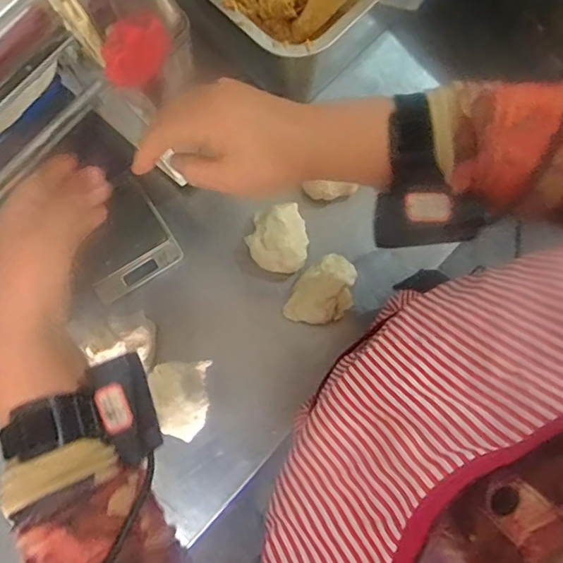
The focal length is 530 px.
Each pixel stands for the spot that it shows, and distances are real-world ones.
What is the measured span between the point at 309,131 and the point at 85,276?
0.368m

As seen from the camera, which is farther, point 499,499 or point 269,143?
point 269,143

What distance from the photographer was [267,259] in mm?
581

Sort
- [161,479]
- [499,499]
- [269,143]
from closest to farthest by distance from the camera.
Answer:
[499,499] → [269,143] → [161,479]

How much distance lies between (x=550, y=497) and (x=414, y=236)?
183 mm

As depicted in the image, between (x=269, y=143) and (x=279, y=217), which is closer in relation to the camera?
(x=269, y=143)

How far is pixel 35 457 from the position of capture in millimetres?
333

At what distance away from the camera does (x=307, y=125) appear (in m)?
0.338

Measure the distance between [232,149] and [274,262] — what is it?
0.249m

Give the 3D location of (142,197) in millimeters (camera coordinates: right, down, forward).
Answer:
(-157, -95, 595)

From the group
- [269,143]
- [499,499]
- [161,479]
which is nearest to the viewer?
[499,499]

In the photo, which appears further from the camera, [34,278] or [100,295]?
[100,295]

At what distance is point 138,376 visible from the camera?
35.9 cm

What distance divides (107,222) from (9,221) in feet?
0.766

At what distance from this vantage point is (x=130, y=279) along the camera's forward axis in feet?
1.950

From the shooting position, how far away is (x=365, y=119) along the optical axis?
33.9cm

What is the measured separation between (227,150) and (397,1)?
26.7 cm

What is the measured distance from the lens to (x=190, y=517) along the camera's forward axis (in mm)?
555

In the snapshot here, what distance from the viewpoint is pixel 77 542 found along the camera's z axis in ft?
1.047

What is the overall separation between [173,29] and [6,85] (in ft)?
0.394

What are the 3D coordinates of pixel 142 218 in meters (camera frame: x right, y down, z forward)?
(-0.158, -0.071, 0.597)

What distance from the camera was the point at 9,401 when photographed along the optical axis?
344 millimetres

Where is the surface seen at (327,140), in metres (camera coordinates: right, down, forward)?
(0.029, -0.090, 0.336)
